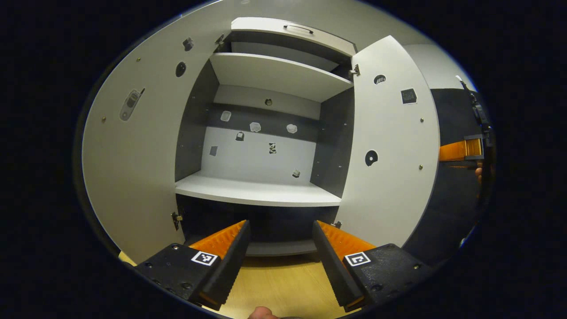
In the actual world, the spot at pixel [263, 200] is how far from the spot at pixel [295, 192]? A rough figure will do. 137 millimetres.
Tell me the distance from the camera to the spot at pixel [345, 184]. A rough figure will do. 361 millimetres.
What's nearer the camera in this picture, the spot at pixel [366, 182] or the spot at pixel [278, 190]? The spot at pixel [366, 182].
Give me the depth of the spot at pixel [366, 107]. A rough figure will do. 320 millimetres.
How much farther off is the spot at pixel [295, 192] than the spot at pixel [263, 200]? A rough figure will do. 113 millimetres.
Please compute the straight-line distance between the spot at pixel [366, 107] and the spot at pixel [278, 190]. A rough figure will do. 372 millimetres.
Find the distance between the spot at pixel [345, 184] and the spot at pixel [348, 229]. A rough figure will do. 141 millimetres.
